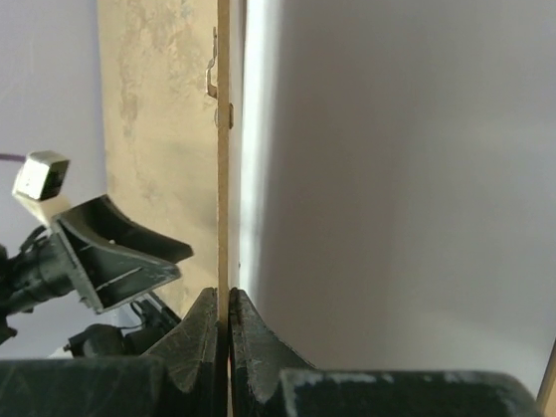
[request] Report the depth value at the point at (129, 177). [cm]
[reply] 72.4
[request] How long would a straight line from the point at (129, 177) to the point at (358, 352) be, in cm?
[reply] 51.7
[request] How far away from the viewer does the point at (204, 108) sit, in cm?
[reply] 49.7
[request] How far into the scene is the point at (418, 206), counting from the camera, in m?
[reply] 0.297
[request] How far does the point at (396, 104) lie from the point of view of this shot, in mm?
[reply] 301
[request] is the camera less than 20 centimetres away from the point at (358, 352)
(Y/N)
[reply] N
